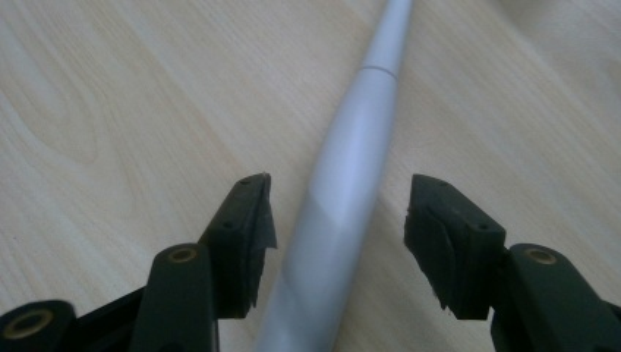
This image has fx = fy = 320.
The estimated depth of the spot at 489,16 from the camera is 14.0 cm.
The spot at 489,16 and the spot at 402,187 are 8.7 cm apart.
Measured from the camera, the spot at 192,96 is 13.7 cm away.
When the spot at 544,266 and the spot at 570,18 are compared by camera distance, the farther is the spot at 570,18.
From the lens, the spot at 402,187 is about 12.8 cm away.
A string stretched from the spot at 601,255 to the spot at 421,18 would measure 12.0 cm.
